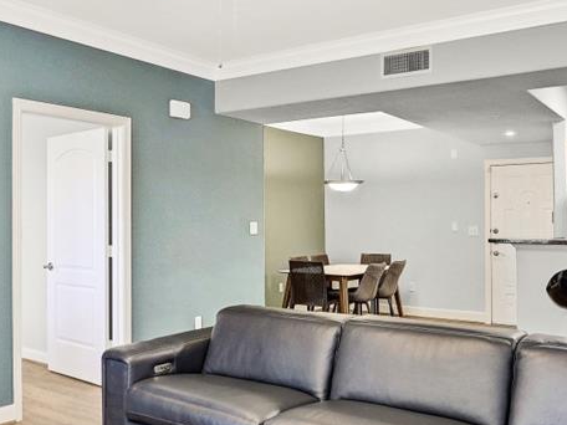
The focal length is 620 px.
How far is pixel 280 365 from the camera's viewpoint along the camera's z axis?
3117 millimetres

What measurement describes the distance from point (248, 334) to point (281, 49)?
2.58 meters

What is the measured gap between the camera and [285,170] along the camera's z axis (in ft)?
27.9

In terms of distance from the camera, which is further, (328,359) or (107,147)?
(107,147)

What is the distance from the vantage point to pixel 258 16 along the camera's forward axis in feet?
13.8

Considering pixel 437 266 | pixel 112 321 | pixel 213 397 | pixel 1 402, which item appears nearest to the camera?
pixel 213 397

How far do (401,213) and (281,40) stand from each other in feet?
14.0

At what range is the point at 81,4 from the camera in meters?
3.91

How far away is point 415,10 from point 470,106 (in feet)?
4.40

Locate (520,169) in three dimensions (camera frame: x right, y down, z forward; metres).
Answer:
(2.81, -0.51, 7.61)

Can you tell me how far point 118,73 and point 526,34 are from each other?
286 centimetres

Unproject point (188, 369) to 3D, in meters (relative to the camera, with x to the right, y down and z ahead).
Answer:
(-0.52, 0.86, 3.35)

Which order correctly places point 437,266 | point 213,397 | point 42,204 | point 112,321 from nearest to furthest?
point 213,397 → point 112,321 → point 42,204 → point 437,266

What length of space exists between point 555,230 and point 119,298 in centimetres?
412

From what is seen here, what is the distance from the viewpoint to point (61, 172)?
5068 mm

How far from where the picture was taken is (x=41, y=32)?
4.10 meters

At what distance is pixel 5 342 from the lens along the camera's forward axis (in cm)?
386

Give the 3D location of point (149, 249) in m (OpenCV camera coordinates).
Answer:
(-1.07, 0.29, 4.89)

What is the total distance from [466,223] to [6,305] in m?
5.77

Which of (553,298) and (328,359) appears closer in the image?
(328,359)

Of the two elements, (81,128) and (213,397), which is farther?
(81,128)

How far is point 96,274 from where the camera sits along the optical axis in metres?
4.74

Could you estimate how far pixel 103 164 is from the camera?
467cm
